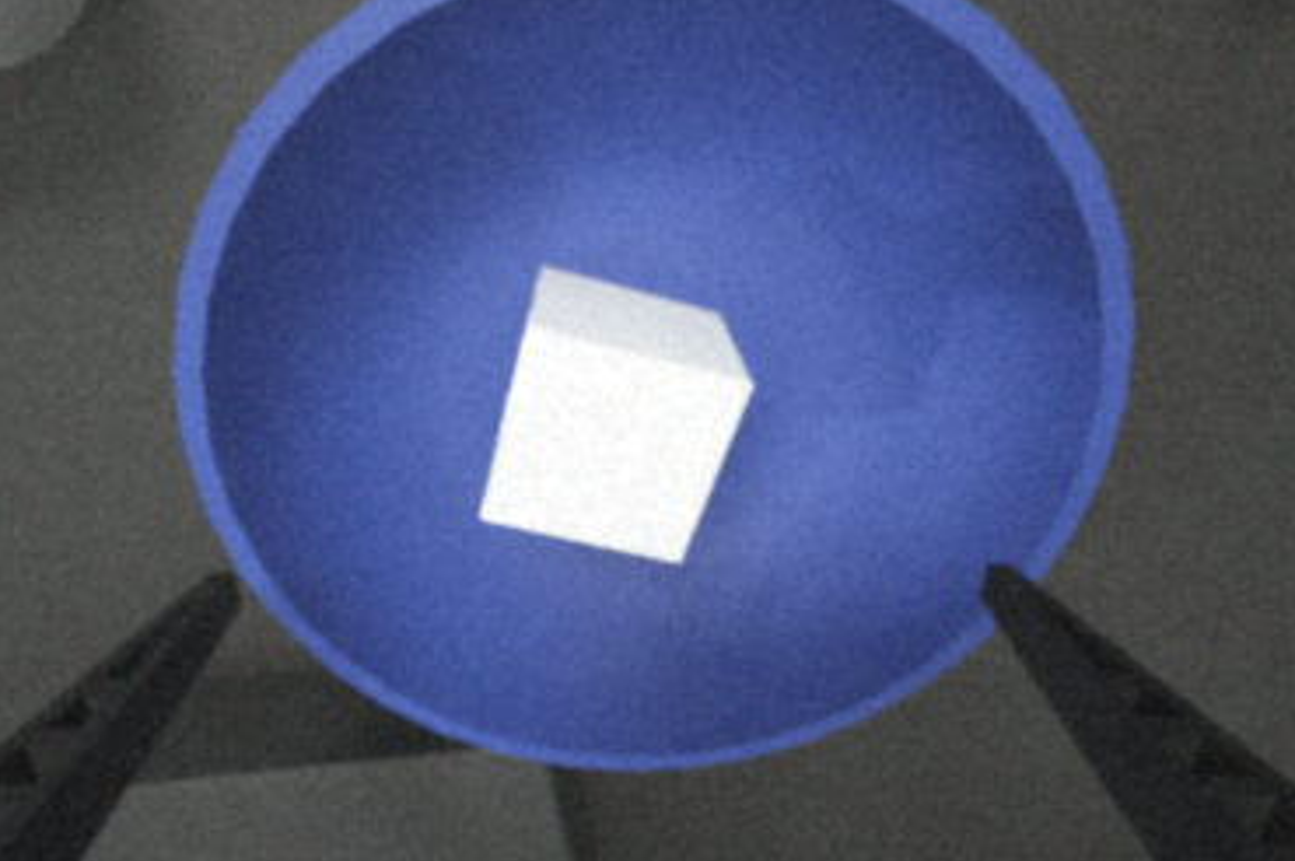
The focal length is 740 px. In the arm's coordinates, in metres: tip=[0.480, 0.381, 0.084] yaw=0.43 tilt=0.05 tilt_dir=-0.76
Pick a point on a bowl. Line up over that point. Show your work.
Bowl: at (694, 180)
Going straight down, the gripper lands at: (607, 545)
Error right in the image ≈ 0.013 m
Error up in the image ≈ 0.039 m
Image right, in the arm's axes = (cos(yaw), sin(yaw)) = (cos(0.43), sin(0.43)) = (0.909, 0.417)
Image up, in the arm's axes = (-sin(yaw), cos(yaw)) = (-0.417, 0.909)
Move = error right × image right + error up × image up = 0.013 × (0.909, 0.417) + 0.039 × (-0.417, 0.909) = (-0.004, 0.041) m
Goal = tip + move = (0.480, 0.381) + (-0.004, 0.041) = (0.476, 0.422) m
Length of the move = √((-0.004)² + 0.041²) = 0.041 m
Lined up already (within 0.02 m)? 0.041 ≥ 0.02, so no
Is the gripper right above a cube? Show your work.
Cube: at (614, 418)
Going straight down, the gripper lands at: (607, 545)
Error right in the image ≈ 0.000 m
Error up in the image ≈ 0.017 m
Image right, in the arm's axes = (cos(yaw), sin(yaw)) = (cos(0.43), sin(0.43)) = (0.909, 0.417)
Image up, in the arm's axes = (-sin(yaw), cos(yaw)) = (-0.417, 0.909)
Move = error right × image right + error up × image up = 0.000 × (0.909, 0.417) + 0.017 × (-0.417, 0.909) = (-0.007, 0.015) m
Goal = tip + move = (0.480, 0.381) + (-0.007, 0.015) = (0.473, 0.396) m
Length of the move = √((-0.007)² + 0.015²) = 0.017 m
Lined up (within 0.02 m)? 0.017 < 0.02, so yes
